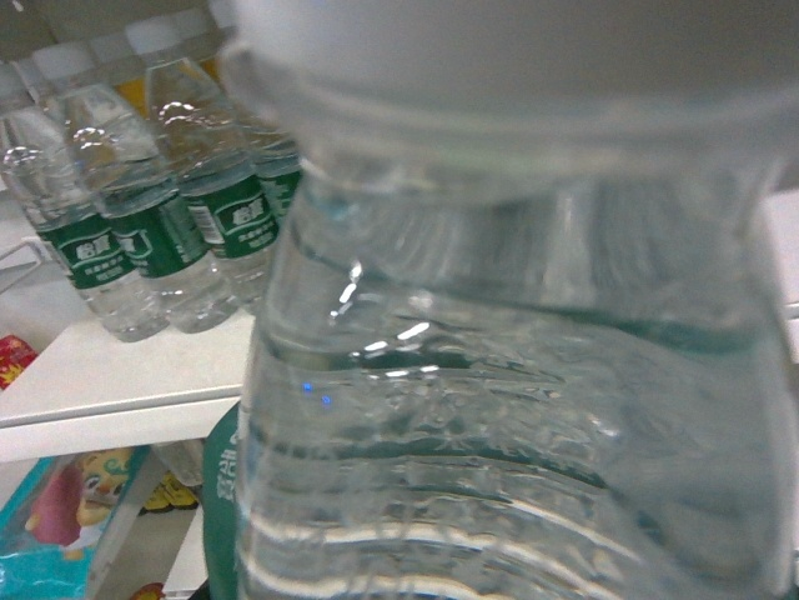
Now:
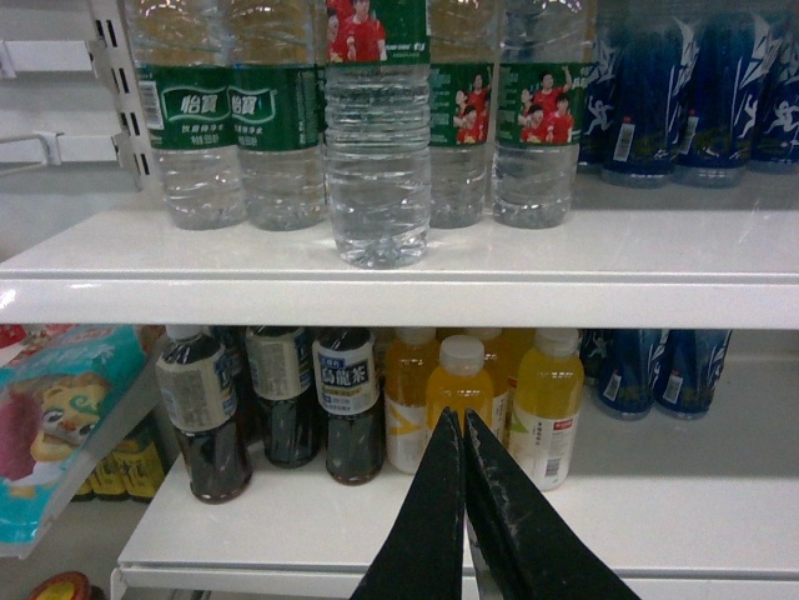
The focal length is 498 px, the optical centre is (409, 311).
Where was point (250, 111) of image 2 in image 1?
[132, 249]
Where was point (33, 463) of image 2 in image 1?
[79, 528]
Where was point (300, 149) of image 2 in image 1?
[187, 266]
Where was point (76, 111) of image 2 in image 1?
hidden
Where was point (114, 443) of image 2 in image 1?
[152, 487]
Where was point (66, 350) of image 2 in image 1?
hidden
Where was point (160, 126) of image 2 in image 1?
[69, 273]
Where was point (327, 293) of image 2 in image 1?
[218, 408]
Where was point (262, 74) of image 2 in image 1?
[127, 220]
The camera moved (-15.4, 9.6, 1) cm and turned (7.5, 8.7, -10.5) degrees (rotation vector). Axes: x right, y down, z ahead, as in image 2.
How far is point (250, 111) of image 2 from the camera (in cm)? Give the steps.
Match in image 1: (132, 249)
Lens distortion: small
Without the rotation = (132, 249) rotated by (-7.5, -8.7, 10.5) degrees = (41, 250)
Disparity in x = 41 - 250 = -209 px
Pixels from centre = 41 - 409 = -368 px
Depth = (focal length * move right - pixels from centre * move ahead) / disparity = (498 * (-15.4) - (-368) * 1) / (-209) = (-7669.2 - (-368)) / (-209) = -7301.2 / (-209) = 34.9 cm
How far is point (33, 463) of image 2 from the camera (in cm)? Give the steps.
Match in image 1: (79, 528)
Lens distortion: small
Without the rotation = (79, 528) rotated by (-7.5, -8.7, 10.5) degrees = (-122, 560)
Disparity in x = -122 - 33 = -155 px
Pixels from centre = -122 - 409 = -531 px
Depth = (focal length * move right - pixels from centre * move ahead) / disparity = (498 * (-15.4) - (-531) * 1) / (-155) = (-7669.2 - (-531)) / (-155) = -7138.2 / (-155) = 46.1 cm
